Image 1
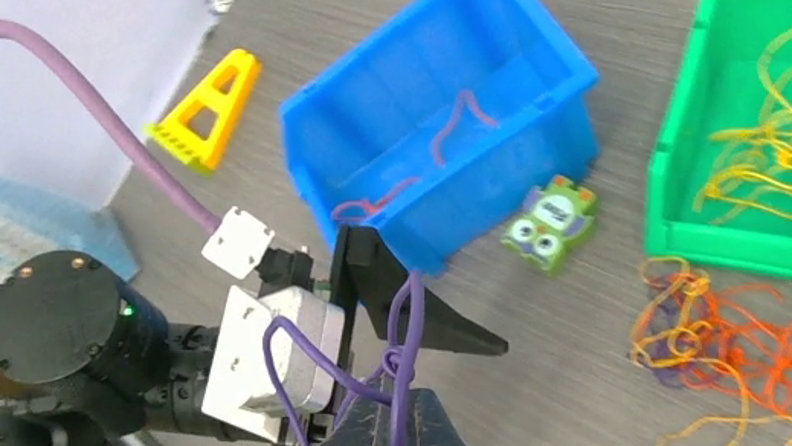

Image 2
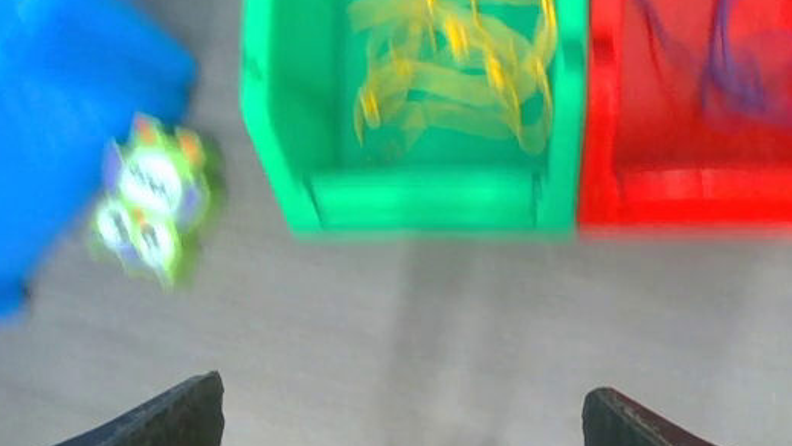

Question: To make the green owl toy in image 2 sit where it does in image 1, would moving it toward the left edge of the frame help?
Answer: no

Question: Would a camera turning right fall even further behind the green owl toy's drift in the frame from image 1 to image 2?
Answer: yes

